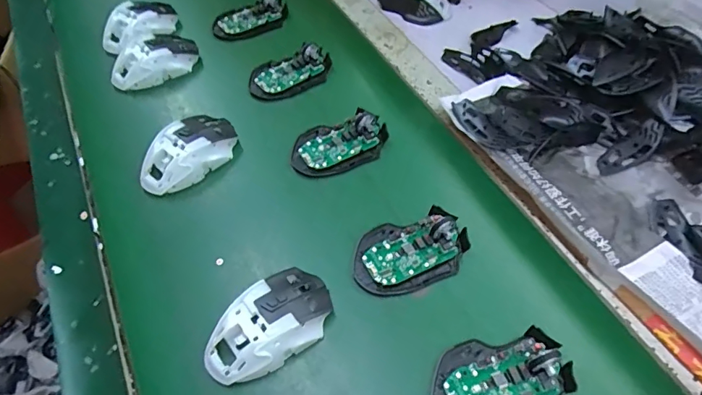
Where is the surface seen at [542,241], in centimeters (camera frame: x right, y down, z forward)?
(19.4, 4.5, 46.7)

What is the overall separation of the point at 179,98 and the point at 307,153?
20.6cm

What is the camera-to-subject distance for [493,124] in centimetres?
54.9

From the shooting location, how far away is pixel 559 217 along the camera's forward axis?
0.477 m

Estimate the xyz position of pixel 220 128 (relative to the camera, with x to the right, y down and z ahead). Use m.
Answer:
(-0.150, -0.079, 0.531)

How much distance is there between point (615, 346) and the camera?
40.5 centimetres

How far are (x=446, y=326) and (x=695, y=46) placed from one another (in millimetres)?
452

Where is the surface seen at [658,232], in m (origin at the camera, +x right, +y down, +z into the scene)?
(0.309, 0.035, 0.465)

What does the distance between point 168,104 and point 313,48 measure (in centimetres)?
20.1

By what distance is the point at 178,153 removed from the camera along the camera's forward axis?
495 millimetres

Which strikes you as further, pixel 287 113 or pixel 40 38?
pixel 40 38

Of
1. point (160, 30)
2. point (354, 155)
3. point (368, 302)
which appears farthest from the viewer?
point (160, 30)

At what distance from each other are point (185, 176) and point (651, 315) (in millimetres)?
467

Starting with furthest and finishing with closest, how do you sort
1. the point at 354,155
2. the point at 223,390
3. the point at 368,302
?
1. the point at 354,155
2. the point at 368,302
3. the point at 223,390

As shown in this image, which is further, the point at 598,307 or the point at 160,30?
the point at 160,30

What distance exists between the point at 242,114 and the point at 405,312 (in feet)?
1.041

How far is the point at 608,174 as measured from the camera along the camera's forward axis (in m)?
0.512

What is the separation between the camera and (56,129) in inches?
22.12

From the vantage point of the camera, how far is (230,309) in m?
0.390

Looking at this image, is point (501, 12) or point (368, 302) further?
point (501, 12)

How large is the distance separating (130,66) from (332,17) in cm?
30.0

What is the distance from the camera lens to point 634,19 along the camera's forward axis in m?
0.588

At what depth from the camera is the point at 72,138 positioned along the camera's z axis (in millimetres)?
552
